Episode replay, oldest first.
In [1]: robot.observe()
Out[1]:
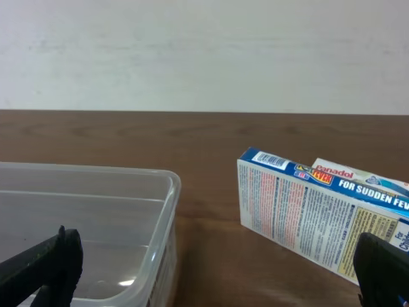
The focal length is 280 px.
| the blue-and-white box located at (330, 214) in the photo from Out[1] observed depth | 23.1cm. |
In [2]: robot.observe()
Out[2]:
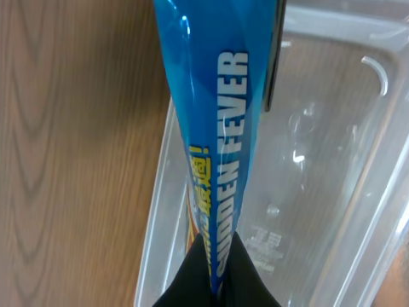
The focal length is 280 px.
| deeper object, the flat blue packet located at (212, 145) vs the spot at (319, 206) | The spot at (319, 206). |
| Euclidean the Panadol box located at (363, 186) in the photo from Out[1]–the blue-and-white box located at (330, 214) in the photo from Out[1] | 3.5cm. |
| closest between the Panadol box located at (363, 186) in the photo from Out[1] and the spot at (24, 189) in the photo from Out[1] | The Panadol box located at (363, 186) in the photo from Out[1]. |
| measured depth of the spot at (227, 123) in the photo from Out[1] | 57.5cm. |
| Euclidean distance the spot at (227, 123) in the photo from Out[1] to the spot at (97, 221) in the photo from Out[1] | 34.7cm. |
